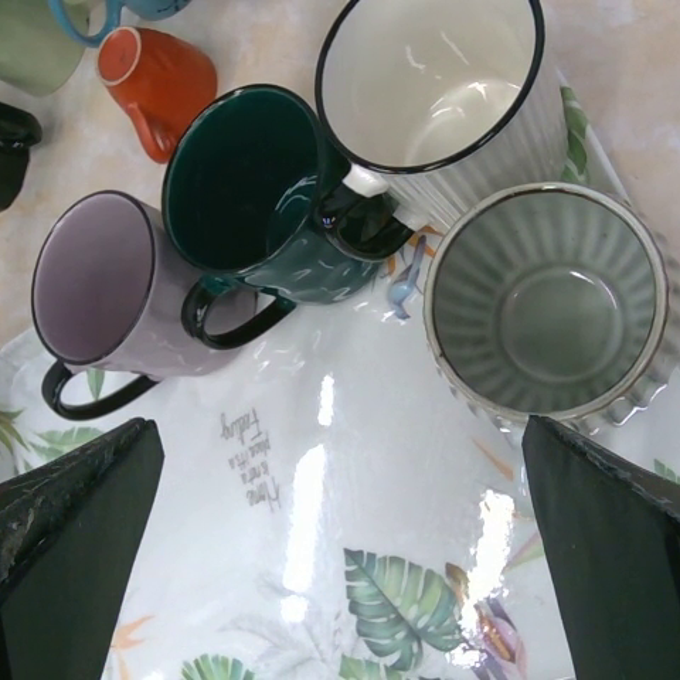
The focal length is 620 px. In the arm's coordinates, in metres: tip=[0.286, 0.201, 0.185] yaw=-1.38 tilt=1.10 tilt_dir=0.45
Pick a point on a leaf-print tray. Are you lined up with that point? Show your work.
Leaf-print tray: pixel (352, 496)
Spot straight below the gripper: (499, 440)
Gap right in the picture ≈ -0.079 m
Gap up in the picture ≈ -0.030 m
Picture right, in the arm's axes = (cos(yaw), sin(yaw)) = (cos(-1.38), sin(-1.38)) = (0.190, -0.982)
Picture up, in the arm's axes = (-sin(yaw), cos(yaw)) = (0.982, 0.190)
Move = gap right × picture right + gap up × picture up = -0.079 × (0.190, -0.982) + (-0.030) × (0.982, 0.190) = (-0.044, 0.072) m
Goal = tip + move = (0.286, 0.201) + (-0.044, 0.072) = (0.242, 0.273) m
Length of the move = √((-0.044)² + 0.072²) = 0.084 m
Lined up (within 0.02 m)? 0.084 ≥ 0.02, so no
